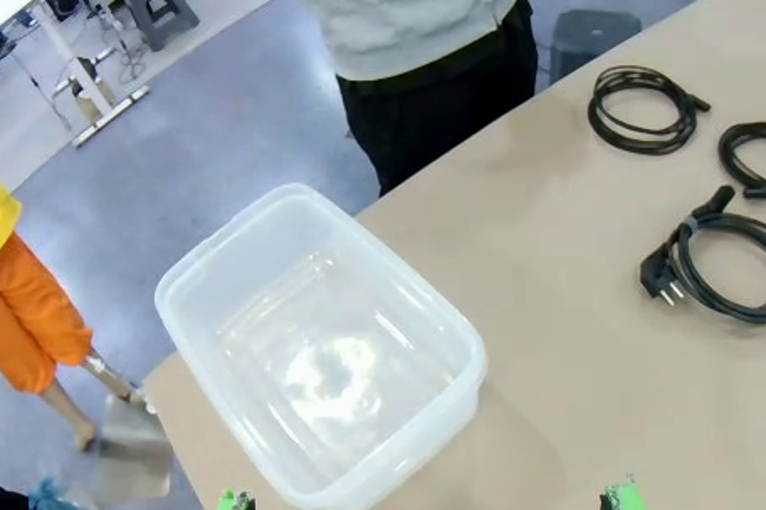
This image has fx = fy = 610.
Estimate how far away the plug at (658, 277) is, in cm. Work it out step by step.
Real size ≈ 5.4 cm
Edges: (651, 253), (667, 303)
Size in pixels = √((667 − 651)² + (303 − 253)²) = 52 px
Depth = focal length × real size ÷ size in pixels = 610 × 5.4 ÷ 52 = 63.3 cm
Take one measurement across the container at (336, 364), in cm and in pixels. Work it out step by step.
Real size ≈ 21.4 cm
Edges: (229, 426), (411, 267)
Size in pixels = √((411 − 229)² + (426 − 267)²) = 242 px
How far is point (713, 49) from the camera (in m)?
0.798
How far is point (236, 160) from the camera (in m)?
2.363
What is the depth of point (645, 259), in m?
0.603
